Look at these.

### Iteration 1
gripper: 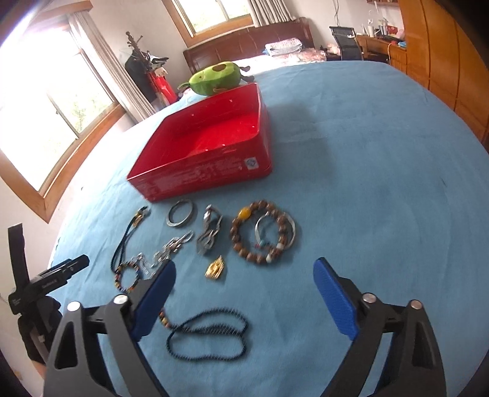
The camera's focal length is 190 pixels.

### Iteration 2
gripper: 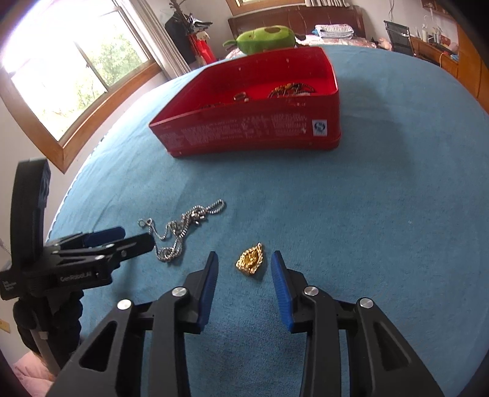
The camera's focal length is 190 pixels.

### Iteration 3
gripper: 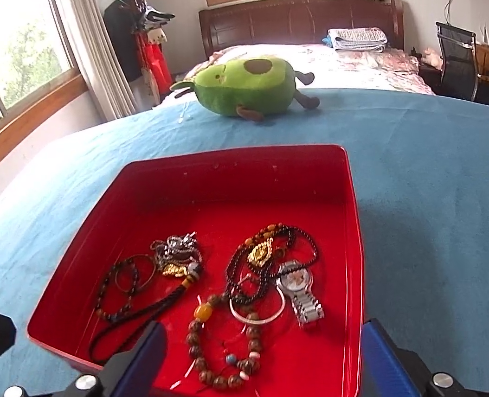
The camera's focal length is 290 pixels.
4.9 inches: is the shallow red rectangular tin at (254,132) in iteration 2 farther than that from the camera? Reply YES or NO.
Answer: YES.
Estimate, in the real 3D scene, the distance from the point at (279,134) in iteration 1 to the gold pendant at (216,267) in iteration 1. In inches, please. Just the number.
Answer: 9.7
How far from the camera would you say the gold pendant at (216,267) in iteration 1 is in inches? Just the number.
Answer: 8.2
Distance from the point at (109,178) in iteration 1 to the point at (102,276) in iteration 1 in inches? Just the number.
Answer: 15.2
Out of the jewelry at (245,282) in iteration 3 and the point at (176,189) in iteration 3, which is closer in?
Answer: jewelry at (245,282) in iteration 3
